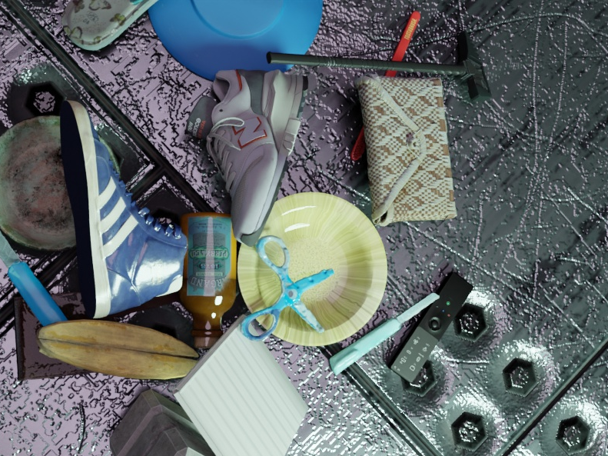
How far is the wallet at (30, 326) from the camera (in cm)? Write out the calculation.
Opposite edges: (53, 293), (53, 378)
True size across the line of sight ≈ 9.9 cm
Apparent size = 378 - 293 = 85 px
Focal length ≈ 710 px
Depth = focal length * true size / apparent size = 710 * 9.9 / 85 = 82.7 cm
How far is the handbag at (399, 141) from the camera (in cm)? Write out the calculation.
Opposite edges: (398, 77), (414, 221)
True size across the line of sight ≈ 17.7 cm
Apparent size = sqrt((414 - 398)^2 + (221 - 77)^2) = 145 px
Depth = focal length * true size / apparent size = 710 * 17.7 / 145 = 86.7 cm
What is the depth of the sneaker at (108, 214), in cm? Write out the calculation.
Opposite edges: (75, 101), (104, 318)
True size across the line of sight ≈ 24.0 cm
Apparent size = sqrt((104 - 75)^2 + (318 - 101)^2) = 219 px
Depth = focal length * true size / apparent size = 710 * 24.0 / 219 = 77.8 cm
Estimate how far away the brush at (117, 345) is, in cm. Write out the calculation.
Opposite edges: (36, 335), (197, 362)
True size across the line of sight ≈ 18.5 cm
Apparent size = sqrt((197 - 36)^2 + (362 - 335)^2) = 163 px
Depth = focal length * true size / apparent size = 710 * 18.5 / 163 = 80.6 cm
